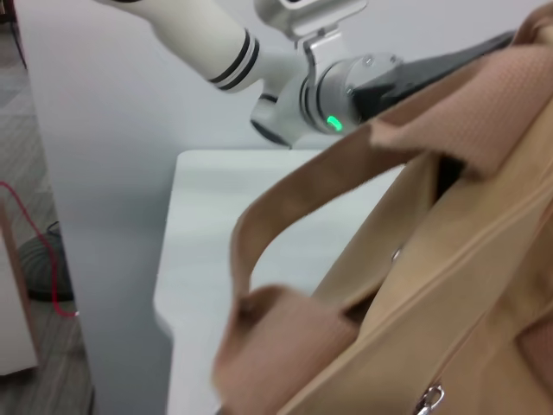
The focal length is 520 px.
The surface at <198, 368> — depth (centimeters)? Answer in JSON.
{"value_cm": 48.6}
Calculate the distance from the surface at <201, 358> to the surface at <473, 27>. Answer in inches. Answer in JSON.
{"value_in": 26.3}
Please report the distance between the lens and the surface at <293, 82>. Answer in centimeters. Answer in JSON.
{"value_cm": 40.4}
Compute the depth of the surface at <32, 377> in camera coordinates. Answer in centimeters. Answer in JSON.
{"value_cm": 153.8}
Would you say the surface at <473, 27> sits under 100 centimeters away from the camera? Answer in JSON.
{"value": true}
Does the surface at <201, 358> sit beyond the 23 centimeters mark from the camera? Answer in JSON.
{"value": true}
